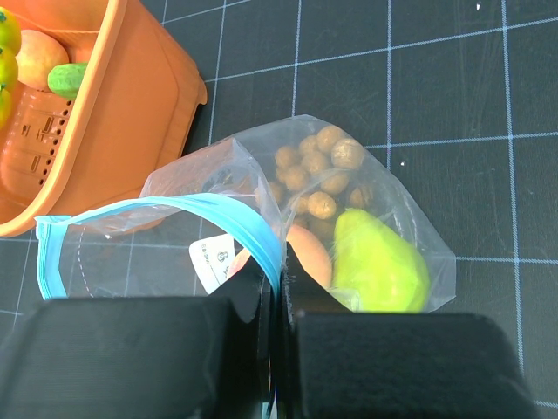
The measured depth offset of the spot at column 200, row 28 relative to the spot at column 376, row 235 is 17.7 cm.
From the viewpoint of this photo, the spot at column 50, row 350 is 3.0 cm away.
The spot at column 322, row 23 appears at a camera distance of 39.2 cm.
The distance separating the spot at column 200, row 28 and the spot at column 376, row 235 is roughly 37.3 cm.
